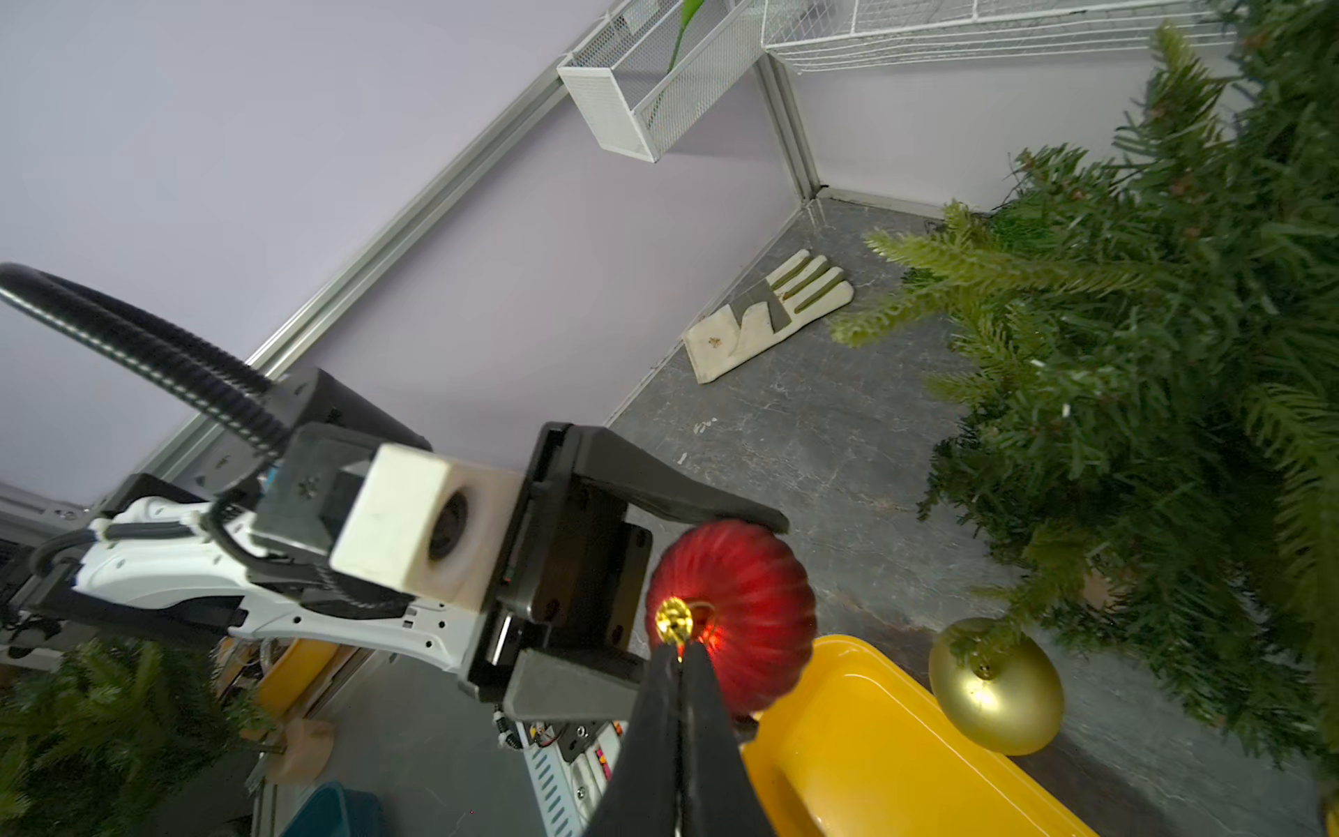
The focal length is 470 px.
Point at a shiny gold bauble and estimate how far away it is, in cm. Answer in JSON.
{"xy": [1001, 702], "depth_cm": 21.8}
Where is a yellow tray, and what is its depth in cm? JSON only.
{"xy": [858, 759], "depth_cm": 39.4}
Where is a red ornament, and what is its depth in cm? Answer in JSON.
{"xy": [727, 568], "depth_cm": 13.2}
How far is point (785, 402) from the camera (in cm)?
62.5
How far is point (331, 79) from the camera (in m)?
0.486
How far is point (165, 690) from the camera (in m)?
0.558
